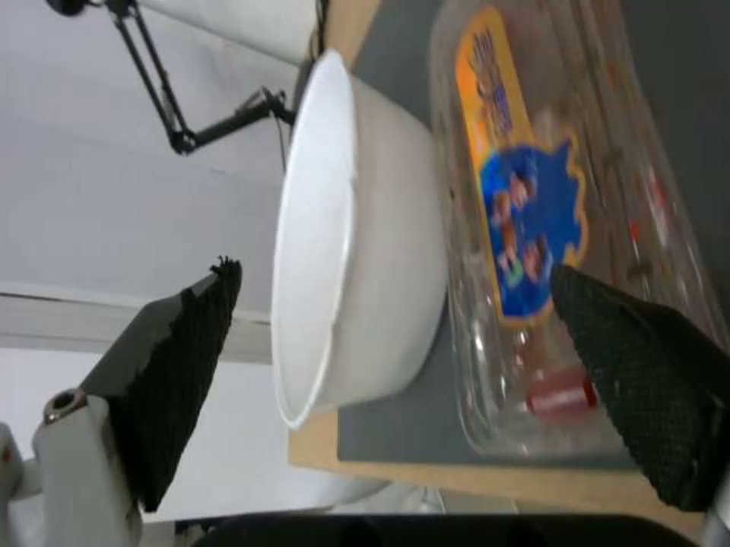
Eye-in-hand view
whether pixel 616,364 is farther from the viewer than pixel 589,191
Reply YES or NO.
NO

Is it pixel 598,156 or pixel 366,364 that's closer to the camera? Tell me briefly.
pixel 598,156

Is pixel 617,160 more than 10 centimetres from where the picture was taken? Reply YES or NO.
YES

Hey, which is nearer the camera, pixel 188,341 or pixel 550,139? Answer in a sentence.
Pixel 188,341 is in front.

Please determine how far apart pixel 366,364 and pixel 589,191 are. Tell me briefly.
About 15.4 centimetres, straight-line.

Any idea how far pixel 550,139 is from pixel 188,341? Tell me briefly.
roughly 18.5 centimetres

